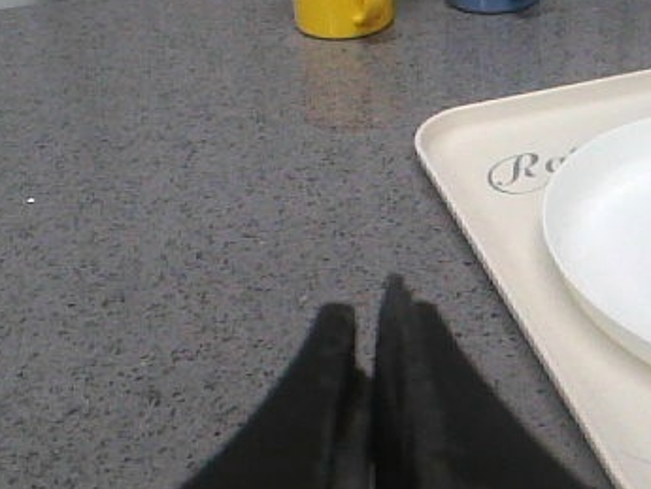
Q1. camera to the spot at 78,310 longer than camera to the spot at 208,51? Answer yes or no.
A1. no

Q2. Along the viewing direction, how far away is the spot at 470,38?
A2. Maybe 57.7 cm.

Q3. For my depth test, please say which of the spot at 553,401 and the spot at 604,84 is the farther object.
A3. The farther one is the spot at 604,84.

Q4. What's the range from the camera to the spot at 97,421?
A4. 33.7 cm or so.

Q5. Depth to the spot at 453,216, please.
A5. It's about 40.4 cm away.

